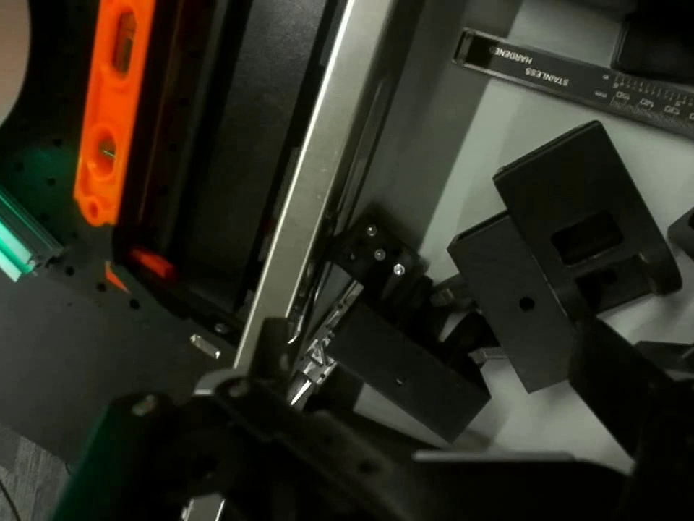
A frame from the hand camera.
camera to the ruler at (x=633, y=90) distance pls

Along the camera's viewing axis, the ruler at (x=633, y=90) is 23 centimeters out.

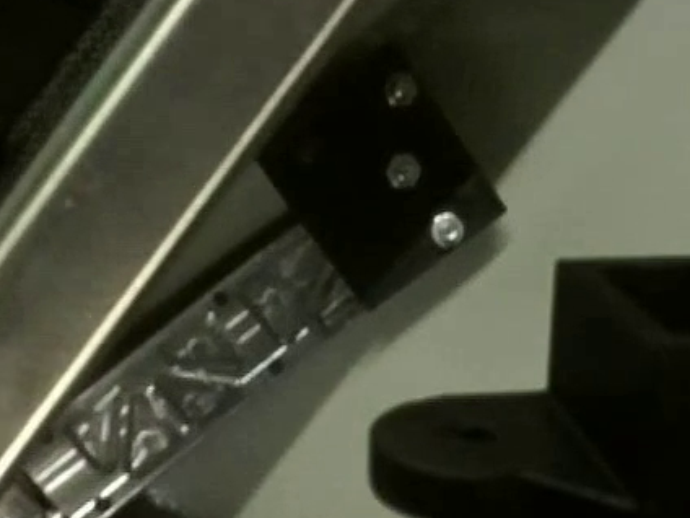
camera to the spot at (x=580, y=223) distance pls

Along the camera's viewing axis, the spot at (x=580, y=223) is 22 centimeters out.

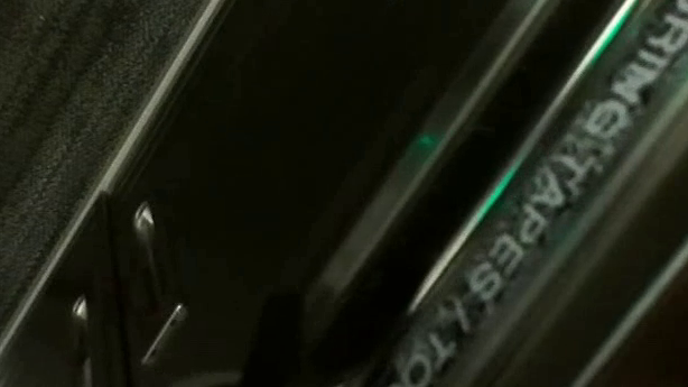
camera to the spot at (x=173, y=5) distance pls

Along the camera's viewing axis, the spot at (x=173, y=5) is 93 centimeters out.

